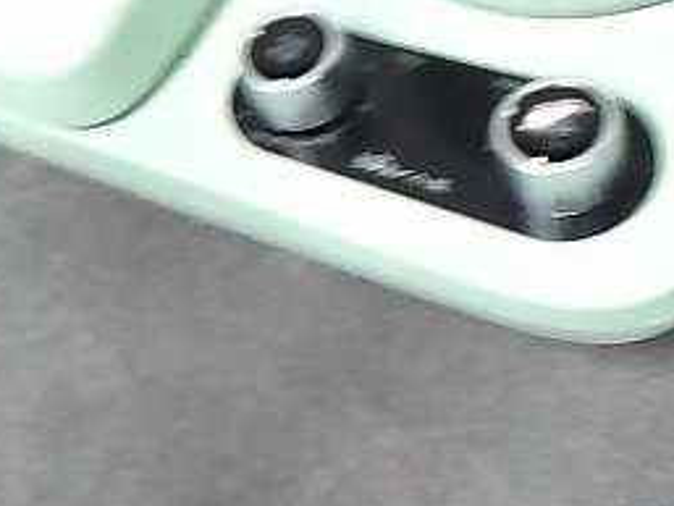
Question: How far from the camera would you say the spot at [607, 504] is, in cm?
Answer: 33.3

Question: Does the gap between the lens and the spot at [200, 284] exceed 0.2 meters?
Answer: Yes.

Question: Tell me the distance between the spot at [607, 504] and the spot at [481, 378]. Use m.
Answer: 0.054

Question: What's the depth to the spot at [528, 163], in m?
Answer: 0.312

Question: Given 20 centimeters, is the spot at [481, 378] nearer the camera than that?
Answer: No.

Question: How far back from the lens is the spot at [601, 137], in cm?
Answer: 31.3

